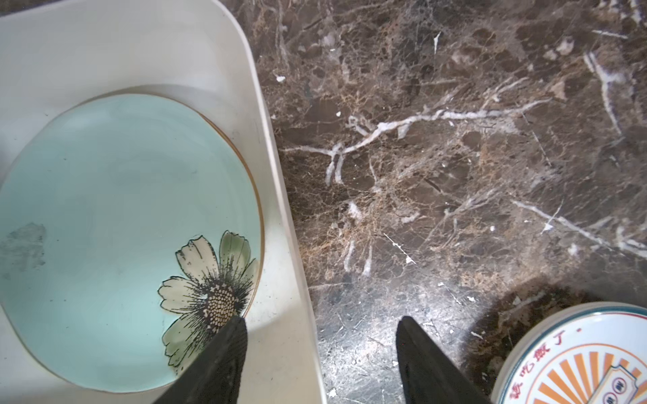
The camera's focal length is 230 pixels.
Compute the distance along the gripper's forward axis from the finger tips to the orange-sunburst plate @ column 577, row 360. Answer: 3.9 centimeters
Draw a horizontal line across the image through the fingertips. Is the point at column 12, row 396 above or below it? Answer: below
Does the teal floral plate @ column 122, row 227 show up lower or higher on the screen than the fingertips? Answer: higher
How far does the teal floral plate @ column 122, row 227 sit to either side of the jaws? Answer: 16.1 centimeters to the left
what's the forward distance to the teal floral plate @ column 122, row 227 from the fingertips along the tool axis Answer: 9.8 centimeters
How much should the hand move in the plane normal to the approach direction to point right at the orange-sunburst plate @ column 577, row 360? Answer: 19.5 centimeters to the right, 9.0 centimeters down
